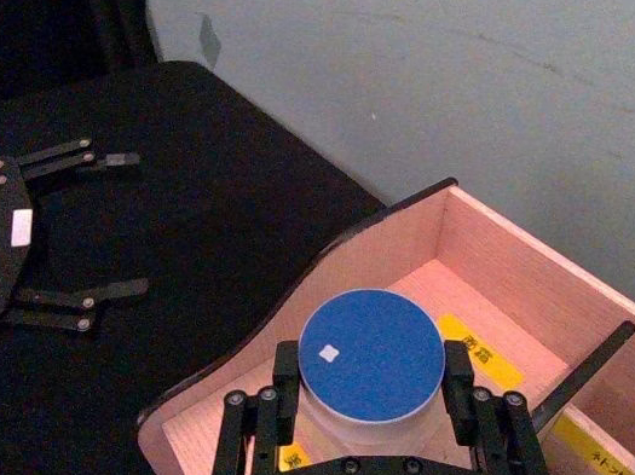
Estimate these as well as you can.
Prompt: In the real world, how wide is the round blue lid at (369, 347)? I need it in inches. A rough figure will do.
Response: The estimated width of the round blue lid at (369, 347) is 2 in.

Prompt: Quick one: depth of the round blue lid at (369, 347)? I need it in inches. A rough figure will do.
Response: The round blue lid at (369, 347) is at a depth of 6 in.

